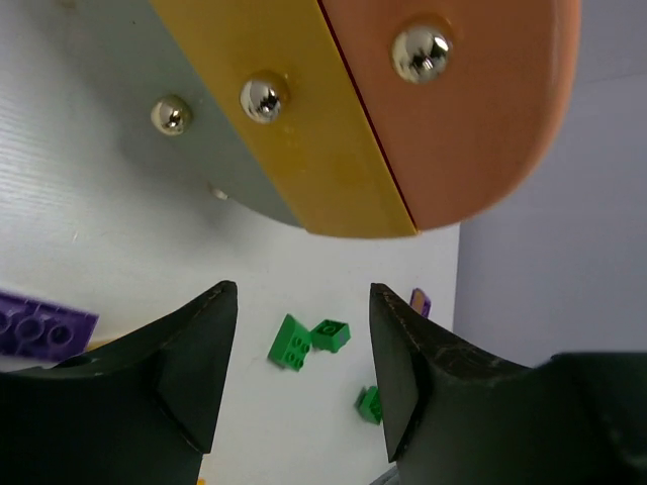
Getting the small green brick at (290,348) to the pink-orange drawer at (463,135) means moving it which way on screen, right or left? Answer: Right
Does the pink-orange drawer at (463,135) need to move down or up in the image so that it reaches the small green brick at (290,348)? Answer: Down
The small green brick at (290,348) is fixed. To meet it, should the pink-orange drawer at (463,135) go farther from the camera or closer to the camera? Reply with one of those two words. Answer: Farther
